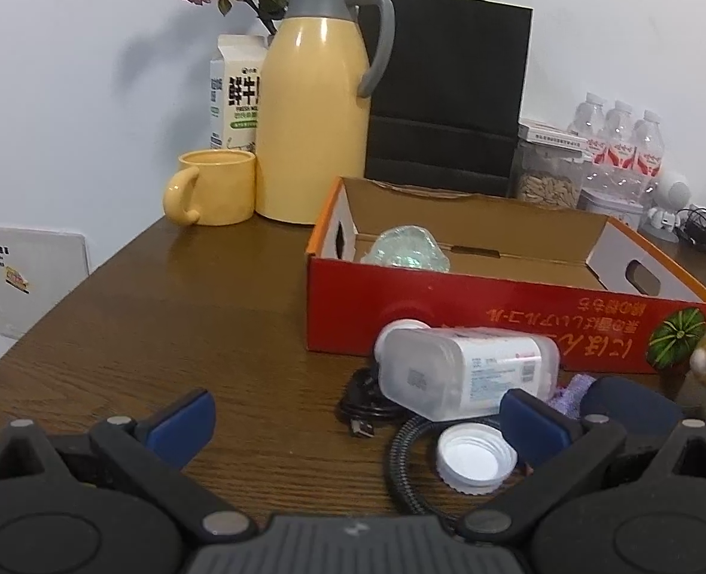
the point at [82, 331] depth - 11.6 inches
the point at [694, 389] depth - 11.1 inches
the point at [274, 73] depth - 18.2 inches
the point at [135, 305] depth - 13.2 inches
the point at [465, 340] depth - 8.2 inches
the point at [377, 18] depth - 21.7 inches
